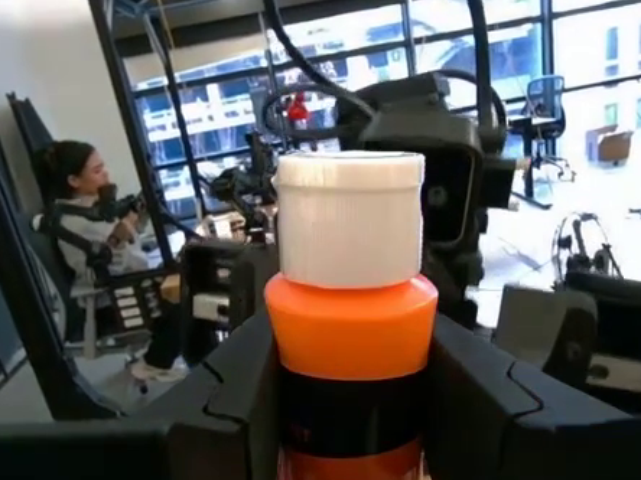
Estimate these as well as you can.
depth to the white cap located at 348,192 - 7.7 centimeters
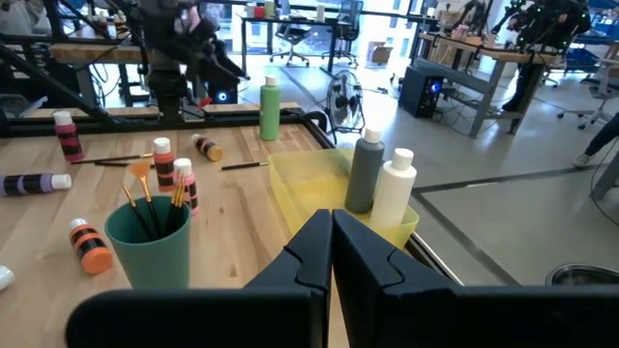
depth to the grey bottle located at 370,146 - 51.8 centimeters
